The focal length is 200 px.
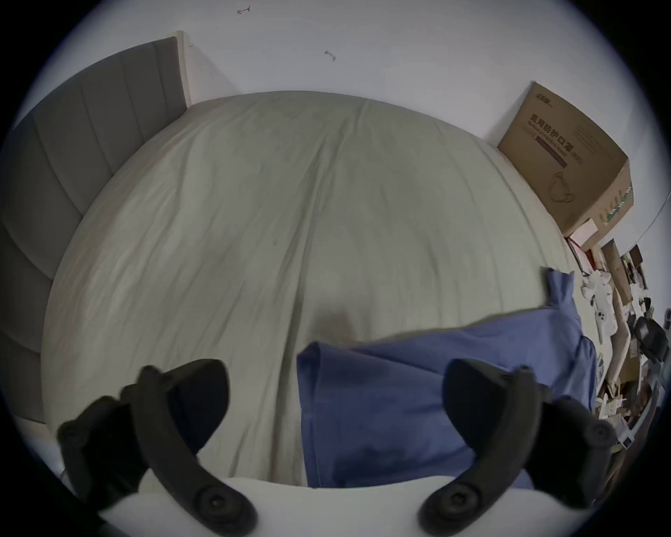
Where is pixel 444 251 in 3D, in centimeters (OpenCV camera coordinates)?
(13.8, -2.3, 22.9)

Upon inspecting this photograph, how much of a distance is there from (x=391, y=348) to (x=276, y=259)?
0.447ft

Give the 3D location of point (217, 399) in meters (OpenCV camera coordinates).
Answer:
(-0.051, 0.056, 0.064)

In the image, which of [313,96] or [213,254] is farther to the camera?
[313,96]

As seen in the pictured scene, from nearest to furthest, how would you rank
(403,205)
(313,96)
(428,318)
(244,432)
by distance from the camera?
1. (244,432)
2. (428,318)
3. (403,205)
4. (313,96)

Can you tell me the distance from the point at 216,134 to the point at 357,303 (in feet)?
1.508

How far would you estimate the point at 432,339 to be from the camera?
0.553 ft

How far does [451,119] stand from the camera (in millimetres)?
636

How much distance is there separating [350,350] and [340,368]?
1.8 cm

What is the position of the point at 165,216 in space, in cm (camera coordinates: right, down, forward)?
(-23.2, -7.2, 19.9)

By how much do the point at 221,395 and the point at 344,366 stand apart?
0.338ft

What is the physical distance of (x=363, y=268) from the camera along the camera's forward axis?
0.199 metres

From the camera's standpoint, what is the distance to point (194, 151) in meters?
0.282

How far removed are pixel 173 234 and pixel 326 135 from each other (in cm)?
32.6

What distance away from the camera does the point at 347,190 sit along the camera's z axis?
257 millimetres

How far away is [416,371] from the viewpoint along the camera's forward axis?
6.00 inches

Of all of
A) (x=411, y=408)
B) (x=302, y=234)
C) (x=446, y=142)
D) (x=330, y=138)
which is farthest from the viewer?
(x=446, y=142)

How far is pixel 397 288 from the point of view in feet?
0.633

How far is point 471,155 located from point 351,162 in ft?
1.512

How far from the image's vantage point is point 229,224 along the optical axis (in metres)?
0.204

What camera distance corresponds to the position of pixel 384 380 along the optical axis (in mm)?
146

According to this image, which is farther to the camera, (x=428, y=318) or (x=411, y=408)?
(x=428, y=318)

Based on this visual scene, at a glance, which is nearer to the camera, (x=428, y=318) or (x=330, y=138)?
(x=428, y=318)
